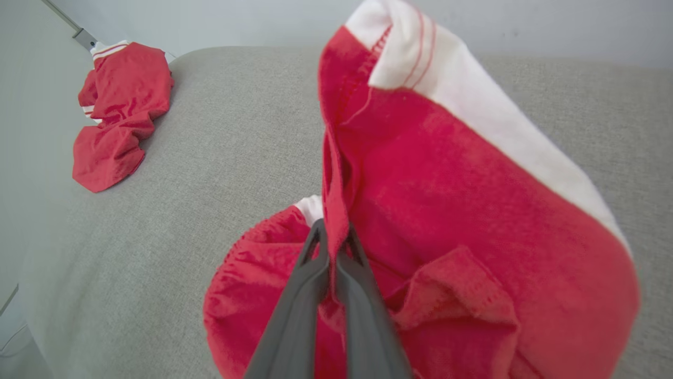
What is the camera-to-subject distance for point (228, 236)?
21.3 cm

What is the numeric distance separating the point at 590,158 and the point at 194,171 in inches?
13.03

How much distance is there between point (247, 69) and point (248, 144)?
0.147 m

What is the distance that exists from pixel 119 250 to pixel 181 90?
0.768 feet

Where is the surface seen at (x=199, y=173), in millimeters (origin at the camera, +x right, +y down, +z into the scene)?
(-139, -15, 261)

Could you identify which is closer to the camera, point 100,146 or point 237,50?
point 100,146

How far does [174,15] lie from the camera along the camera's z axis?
2.219 ft

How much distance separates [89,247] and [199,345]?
0.201 meters

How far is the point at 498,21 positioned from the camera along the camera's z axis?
1.156 ft

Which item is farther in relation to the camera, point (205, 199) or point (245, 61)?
point (245, 61)

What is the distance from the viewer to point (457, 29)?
0.388 m

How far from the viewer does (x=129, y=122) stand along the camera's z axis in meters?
0.304

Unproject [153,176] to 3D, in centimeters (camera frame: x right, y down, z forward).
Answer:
(-20.3, -1.4, 28.4)

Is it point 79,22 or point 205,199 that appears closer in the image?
point 205,199

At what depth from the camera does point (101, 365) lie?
0.208 metres

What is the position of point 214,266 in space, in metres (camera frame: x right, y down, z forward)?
(-0.096, 0.062, 0.204)

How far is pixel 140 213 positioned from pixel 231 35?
1.898ft

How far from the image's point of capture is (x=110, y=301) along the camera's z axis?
0.230m

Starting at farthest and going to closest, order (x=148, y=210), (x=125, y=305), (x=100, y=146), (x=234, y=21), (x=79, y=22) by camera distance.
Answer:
(x=79, y=22), (x=234, y=21), (x=100, y=146), (x=148, y=210), (x=125, y=305)

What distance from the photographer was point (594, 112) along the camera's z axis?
0.602 ft

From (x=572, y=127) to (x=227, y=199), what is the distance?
0.278 metres

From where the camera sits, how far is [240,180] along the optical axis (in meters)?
0.239

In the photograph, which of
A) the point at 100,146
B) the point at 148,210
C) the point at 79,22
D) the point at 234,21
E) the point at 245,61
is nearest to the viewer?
the point at 148,210
